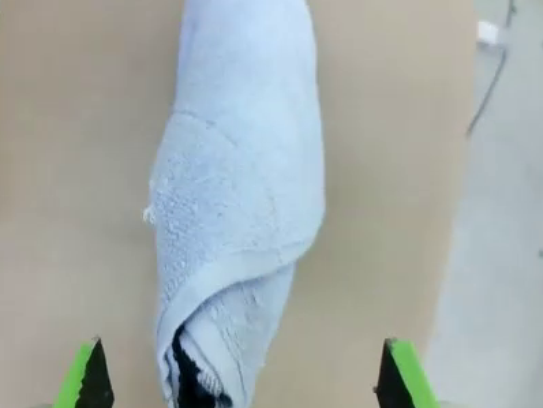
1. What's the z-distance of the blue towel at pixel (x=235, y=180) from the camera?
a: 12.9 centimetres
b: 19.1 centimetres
b: 19.1 centimetres
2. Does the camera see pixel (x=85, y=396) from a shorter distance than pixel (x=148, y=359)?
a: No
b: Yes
b: Yes
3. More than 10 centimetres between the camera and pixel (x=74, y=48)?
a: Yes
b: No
a: Yes
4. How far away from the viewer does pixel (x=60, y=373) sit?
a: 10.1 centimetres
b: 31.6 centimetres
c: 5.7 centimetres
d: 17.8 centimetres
b: 31.6 centimetres
